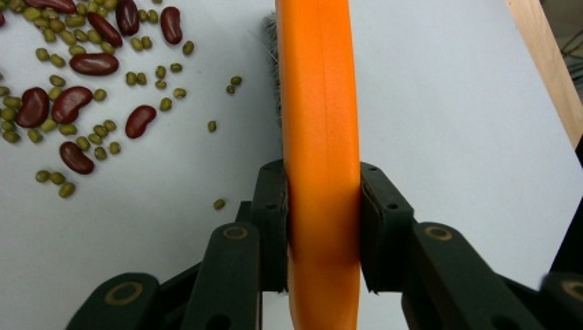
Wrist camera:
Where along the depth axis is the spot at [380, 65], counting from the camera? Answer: Around 0.188 m
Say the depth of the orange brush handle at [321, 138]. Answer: Around 0.079 m
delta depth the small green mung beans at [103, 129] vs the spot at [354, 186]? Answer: Around 0.037 m
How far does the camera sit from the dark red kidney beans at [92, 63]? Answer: Around 0.116 m
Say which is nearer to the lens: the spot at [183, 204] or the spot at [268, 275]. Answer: The spot at [268, 275]
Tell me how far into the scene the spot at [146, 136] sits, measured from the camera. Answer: Around 0.128 m
